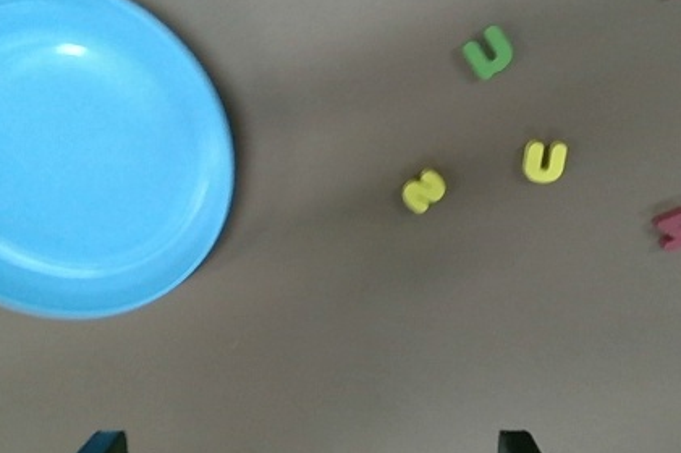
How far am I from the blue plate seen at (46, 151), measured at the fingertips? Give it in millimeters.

About 272 mm

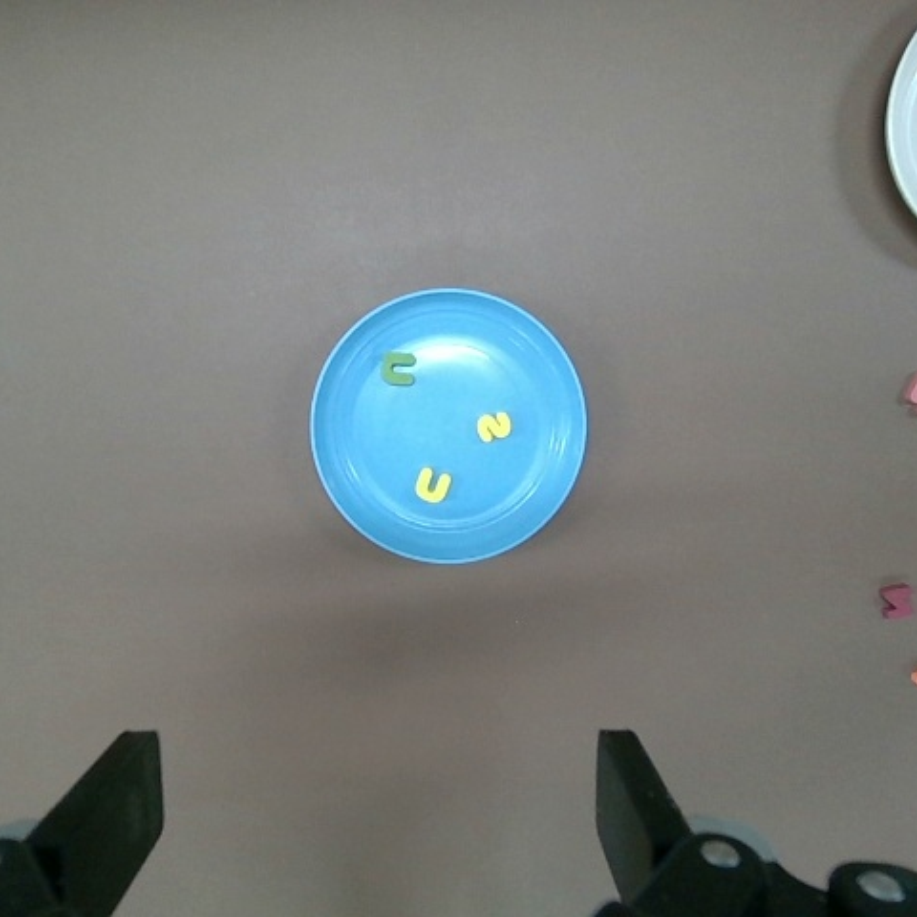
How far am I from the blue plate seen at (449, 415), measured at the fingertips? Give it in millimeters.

About 396 mm

